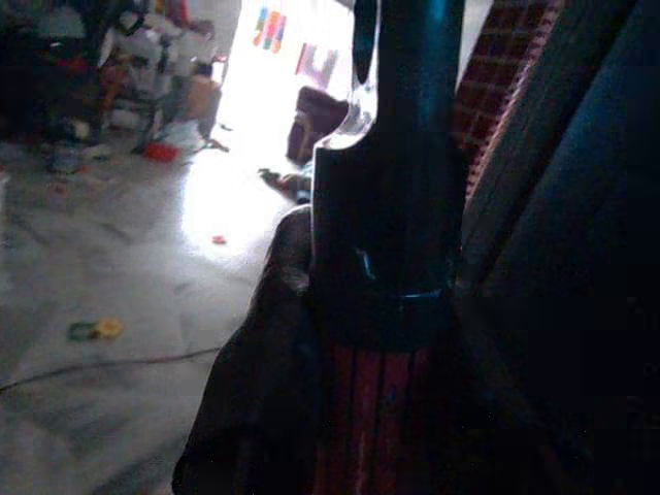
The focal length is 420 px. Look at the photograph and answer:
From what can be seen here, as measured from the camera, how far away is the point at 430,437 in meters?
0.071

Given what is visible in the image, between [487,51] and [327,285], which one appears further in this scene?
[487,51]

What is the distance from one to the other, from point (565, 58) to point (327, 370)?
815mm

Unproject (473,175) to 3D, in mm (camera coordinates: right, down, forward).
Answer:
(262, -134, 790)

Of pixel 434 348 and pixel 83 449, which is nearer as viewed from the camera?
pixel 434 348

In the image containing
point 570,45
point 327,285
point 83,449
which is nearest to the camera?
point 327,285

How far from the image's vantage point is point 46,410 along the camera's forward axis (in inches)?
38.64

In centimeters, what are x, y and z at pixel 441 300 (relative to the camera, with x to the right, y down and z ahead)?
(1.7, 0.8, 6.5)

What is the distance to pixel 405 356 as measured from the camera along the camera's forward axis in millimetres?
67

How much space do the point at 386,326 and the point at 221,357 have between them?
0.026 m

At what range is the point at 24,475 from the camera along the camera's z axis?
84.3 centimetres

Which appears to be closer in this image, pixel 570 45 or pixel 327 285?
pixel 327 285

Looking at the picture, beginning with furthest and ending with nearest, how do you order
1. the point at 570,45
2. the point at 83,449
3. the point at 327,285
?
the point at 83,449, the point at 570,45, the point at 327,285

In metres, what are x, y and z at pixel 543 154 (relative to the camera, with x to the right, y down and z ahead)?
(0.376, -0.167, 0.754)

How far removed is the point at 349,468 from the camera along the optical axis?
0.246 feet

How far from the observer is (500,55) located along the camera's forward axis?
0.763 m

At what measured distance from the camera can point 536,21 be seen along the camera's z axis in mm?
698

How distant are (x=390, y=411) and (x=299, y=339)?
0.022 m

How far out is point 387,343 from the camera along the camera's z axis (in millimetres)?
66

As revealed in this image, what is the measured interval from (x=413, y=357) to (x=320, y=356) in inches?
0.58

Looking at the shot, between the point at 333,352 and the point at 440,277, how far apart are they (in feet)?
0.069

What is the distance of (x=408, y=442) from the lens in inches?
2.89

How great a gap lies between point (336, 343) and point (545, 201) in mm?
828
